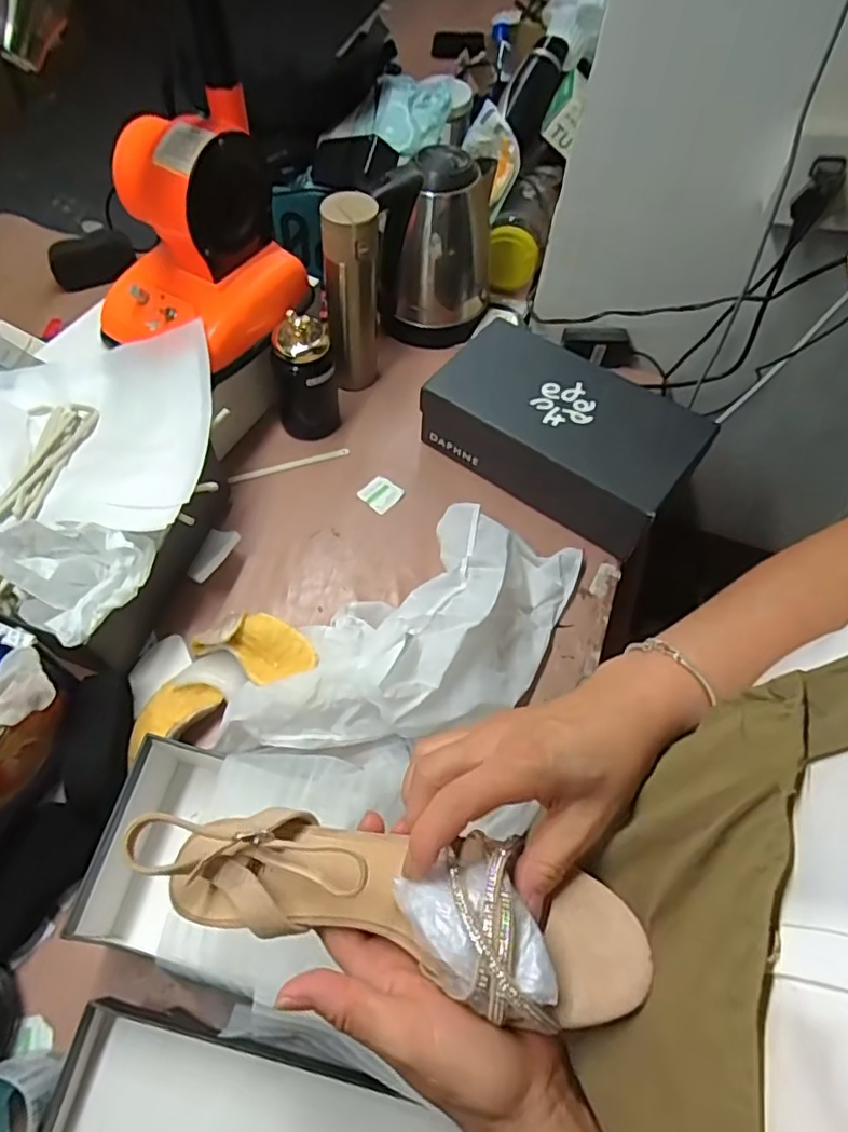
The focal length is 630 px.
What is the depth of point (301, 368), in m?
0.735
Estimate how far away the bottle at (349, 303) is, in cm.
77.8
